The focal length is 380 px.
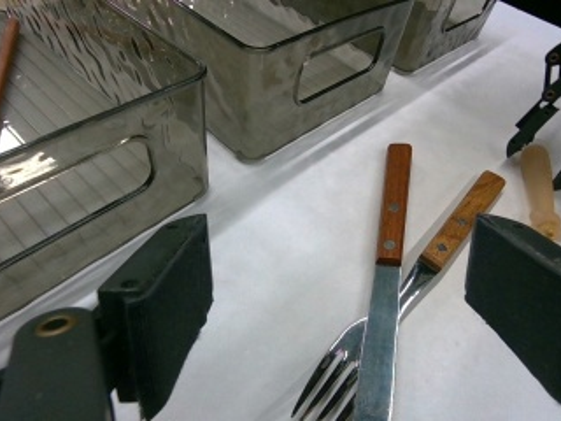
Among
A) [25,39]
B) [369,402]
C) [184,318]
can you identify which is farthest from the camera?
[25,39]

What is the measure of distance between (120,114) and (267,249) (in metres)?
0.10

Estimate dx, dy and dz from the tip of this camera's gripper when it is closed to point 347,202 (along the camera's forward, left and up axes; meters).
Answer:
(0.115, -0.022, 0.012)

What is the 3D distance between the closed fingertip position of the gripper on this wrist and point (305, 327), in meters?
0.08

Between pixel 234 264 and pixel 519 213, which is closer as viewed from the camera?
pixel 234 264

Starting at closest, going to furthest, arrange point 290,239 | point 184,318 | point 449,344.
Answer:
1. point 184,318
2. point 449,344
3. point 290,239

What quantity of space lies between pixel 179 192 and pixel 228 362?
0.287 ft

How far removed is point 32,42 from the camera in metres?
0.29

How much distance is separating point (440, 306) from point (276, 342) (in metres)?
0.09

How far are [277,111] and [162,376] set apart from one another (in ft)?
0.57

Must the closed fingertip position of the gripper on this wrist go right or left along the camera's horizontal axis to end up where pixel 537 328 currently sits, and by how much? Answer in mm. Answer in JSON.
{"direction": "right", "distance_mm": 33}

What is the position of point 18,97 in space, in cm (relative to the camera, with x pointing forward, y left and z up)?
(25.3, 16.5, 7.2)

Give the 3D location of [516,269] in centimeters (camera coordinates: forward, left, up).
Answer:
(7.8, -5.1, -1.3)

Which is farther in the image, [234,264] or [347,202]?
[347,202]

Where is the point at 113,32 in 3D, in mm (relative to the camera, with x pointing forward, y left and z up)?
(207, 88, 94)

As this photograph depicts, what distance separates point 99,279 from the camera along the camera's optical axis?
182 millimetres

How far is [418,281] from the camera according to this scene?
19.3cm

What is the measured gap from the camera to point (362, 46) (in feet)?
0.96

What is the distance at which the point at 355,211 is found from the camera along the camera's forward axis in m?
0.22

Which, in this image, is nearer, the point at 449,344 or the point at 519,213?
the point at 449,344

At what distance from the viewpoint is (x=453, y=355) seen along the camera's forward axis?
6.79 inches

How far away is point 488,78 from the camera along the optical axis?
1.125 ft

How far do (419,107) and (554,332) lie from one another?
261 mm

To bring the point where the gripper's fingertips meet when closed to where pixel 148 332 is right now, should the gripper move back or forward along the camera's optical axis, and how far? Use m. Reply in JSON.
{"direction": "back", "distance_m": 0.045}

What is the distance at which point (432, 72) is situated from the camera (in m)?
0.34

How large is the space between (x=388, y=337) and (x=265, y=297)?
2.36 inches

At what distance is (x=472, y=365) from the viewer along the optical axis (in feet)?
0.56
